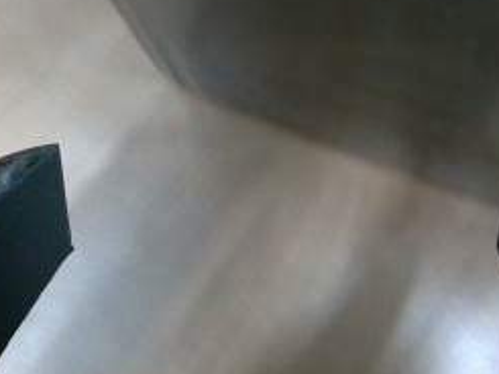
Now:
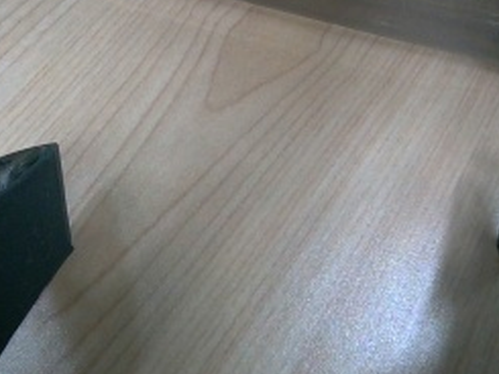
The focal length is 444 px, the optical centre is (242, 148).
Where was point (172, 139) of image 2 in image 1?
[325, 271]
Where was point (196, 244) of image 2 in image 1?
[349, 362]
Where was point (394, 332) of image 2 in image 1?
out of view
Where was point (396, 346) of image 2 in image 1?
out of view
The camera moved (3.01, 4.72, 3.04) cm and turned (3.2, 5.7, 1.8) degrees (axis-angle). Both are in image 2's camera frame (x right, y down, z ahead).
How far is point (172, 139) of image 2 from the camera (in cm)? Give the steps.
In image 1: (325, 271)
Lens distortion: small
Without the rotation = (325, 271) rotated by (-3.2, -5.7, -1.8) degrees = (285, 294)
Disparity in y = 294 - 139 = 155 px
Pixels from centre = 294 - 148 = 146 px
Depth = (focal length × move down - pixels from centre × move ahead) / disparity = (444 × 4.72 - 146 × 3.04) / 155 = (2095.68 - 443.84) / 155 = 1651.84 / 155 = 10.7 cm
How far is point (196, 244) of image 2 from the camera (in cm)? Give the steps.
In image 1: (349, 362)
Lens distortion: small
Without the rotation = (349, 362) rotated by (-3.2, -5.7, -1.8) degrees = (313, 386)
Disparity in y = 386 - 244 = 142 px
Pixels from centre = 386 - 148 = 238 px
Depth = (focal length × move down - pixels from centre × move ahead) / disparity = (444 × 4.72 - 238 × 3.04) / 142 = (2095.68 - 723.52) / 142 = 1372.16 / 142 = 9.7 cm
